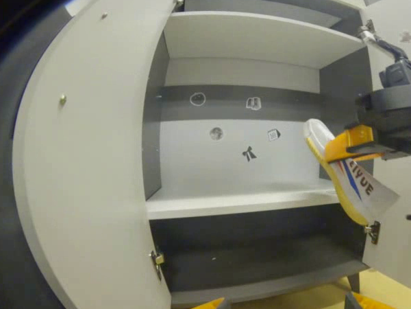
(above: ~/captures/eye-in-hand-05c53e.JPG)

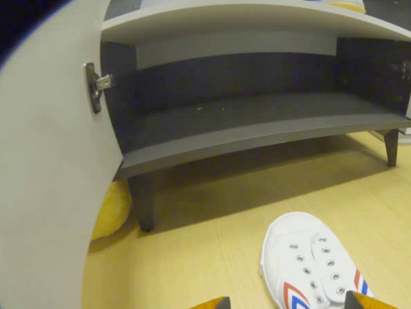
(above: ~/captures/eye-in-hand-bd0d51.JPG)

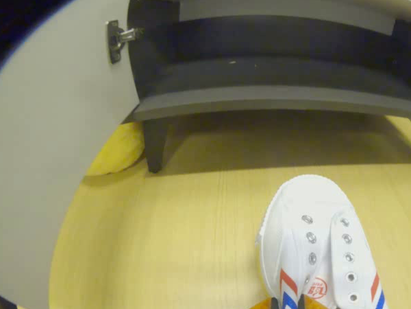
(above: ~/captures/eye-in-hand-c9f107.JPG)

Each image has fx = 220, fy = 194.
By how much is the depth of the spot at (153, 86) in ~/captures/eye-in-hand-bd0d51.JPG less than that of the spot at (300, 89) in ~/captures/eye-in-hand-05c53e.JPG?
15.7 cm
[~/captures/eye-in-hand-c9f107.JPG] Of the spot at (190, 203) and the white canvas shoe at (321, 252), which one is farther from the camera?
the spot at (190, 203)
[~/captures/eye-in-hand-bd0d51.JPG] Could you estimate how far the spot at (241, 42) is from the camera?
~40.9 cm
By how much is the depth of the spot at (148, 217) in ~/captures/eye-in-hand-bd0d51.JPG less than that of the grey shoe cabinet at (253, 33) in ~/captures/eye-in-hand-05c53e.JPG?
16.5 cm
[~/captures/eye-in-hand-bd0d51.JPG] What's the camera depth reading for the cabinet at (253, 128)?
~27.3 cm
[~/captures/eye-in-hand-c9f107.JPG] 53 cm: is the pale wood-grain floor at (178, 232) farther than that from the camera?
nope
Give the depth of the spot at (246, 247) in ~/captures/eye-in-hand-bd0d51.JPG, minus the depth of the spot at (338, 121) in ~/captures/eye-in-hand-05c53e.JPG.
-26.6 cm
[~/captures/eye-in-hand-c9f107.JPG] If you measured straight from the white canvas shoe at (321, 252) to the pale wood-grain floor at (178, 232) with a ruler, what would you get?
~15.0 cm
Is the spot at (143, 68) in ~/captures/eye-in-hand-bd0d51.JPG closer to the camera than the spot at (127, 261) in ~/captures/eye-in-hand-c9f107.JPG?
nope
